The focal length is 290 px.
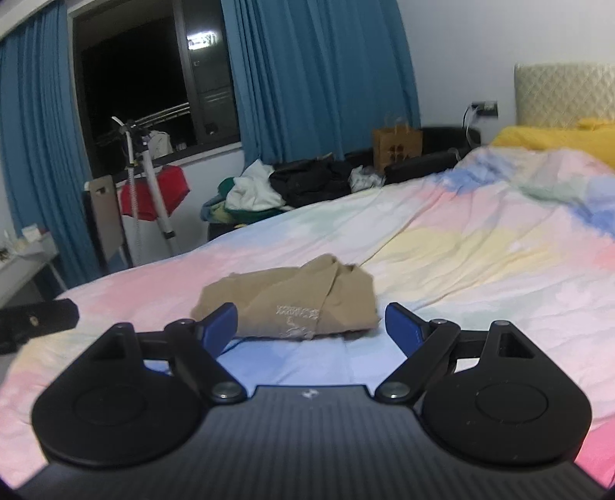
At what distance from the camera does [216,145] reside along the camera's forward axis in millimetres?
1667

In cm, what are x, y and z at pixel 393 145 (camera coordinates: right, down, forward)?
(53.6, -65.1, 165.5)

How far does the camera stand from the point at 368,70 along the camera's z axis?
1.648 meters

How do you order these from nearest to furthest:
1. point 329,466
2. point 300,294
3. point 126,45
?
point 329,466 < point 300,294 < point 126,45

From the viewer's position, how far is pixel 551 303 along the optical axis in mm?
292

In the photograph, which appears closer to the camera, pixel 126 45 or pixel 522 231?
pixel 522 231

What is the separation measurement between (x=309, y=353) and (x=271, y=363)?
5.0 cm

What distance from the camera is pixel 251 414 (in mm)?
51

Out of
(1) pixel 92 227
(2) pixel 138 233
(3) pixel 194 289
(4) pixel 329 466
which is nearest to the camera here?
(4) pixel 329 466

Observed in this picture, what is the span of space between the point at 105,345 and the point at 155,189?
124.2 centimetres

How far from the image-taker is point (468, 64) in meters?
1.221

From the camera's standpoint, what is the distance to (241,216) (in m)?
1.347

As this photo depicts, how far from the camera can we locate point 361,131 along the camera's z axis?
1798 mm

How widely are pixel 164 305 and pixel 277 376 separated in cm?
32.5

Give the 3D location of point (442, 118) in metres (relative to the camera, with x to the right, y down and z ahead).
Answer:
(0.921, -0.892, 1.649)

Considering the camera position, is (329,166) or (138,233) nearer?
(138,233)

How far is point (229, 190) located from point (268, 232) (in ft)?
3.086

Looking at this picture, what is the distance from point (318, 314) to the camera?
34.9cm

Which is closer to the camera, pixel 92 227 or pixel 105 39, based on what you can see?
pixel 92 227

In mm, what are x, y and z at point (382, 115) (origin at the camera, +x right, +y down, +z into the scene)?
(521, -935, 1796)

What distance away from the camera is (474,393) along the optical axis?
0.051 metres

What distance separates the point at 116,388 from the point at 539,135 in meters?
1.299

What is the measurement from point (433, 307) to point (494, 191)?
0.525 metres
